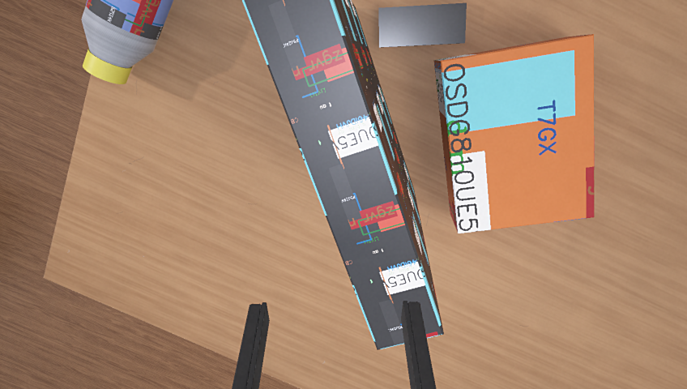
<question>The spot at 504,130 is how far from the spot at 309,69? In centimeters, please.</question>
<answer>19.0</answer>
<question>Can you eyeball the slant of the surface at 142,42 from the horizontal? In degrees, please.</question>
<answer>66</answer>
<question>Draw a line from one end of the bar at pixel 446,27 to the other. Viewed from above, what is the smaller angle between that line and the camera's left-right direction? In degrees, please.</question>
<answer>3</answer>
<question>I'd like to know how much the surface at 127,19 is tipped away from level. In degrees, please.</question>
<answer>32</answer>
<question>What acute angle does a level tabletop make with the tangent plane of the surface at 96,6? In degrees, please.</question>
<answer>18</answer>
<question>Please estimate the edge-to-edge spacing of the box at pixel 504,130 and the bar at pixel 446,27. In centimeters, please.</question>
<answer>0.8</answer>
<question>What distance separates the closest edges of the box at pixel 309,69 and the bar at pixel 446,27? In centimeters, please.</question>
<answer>0.8</answer>
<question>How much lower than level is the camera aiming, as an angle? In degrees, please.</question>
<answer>71</answer>
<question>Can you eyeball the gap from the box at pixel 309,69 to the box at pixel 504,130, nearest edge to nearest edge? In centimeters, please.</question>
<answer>2.6</answer>
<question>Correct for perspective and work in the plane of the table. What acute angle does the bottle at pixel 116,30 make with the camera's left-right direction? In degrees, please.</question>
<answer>60</answer>
